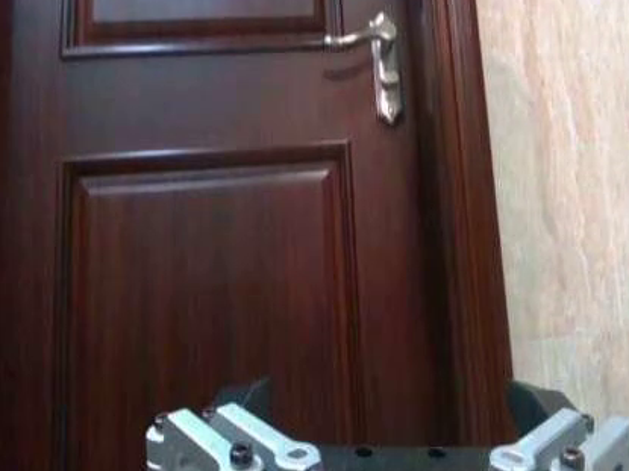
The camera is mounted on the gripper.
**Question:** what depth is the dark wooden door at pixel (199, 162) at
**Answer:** 79.8cm

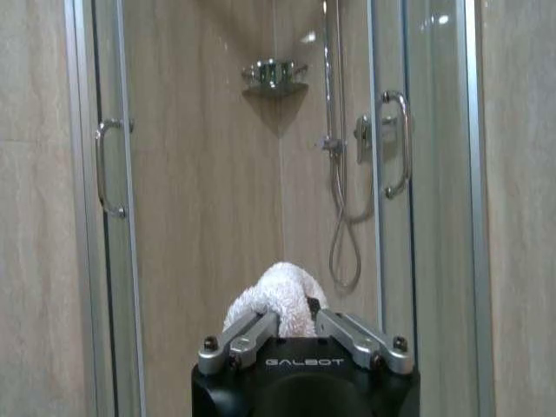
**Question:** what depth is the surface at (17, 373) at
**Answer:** 69.1cm

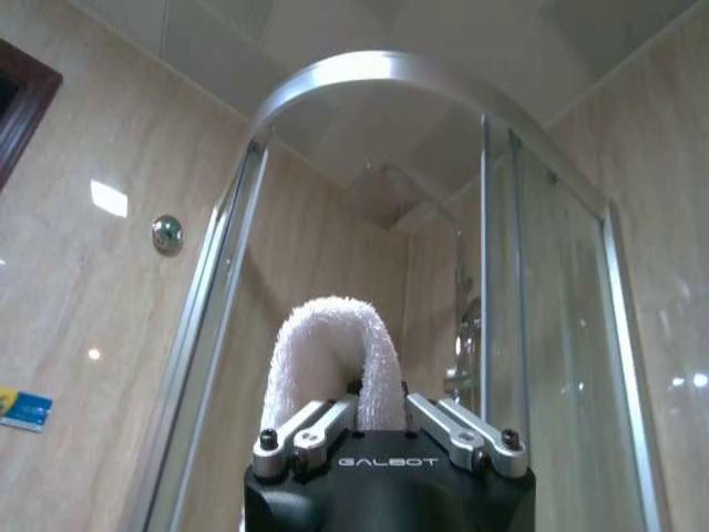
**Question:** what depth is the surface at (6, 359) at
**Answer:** 91.3cm

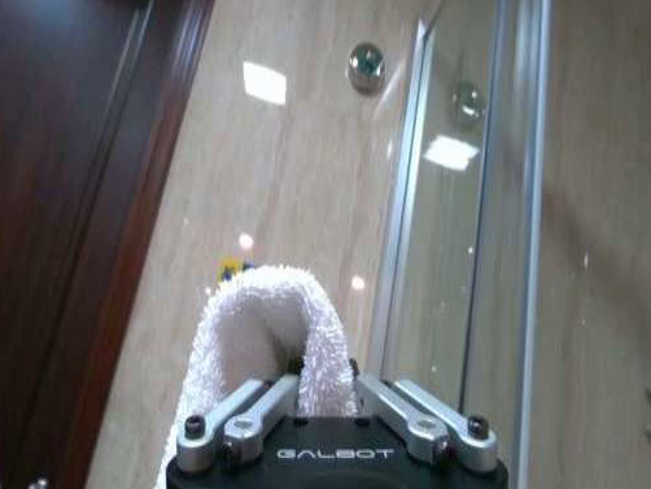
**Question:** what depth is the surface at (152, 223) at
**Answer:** 90.4cm

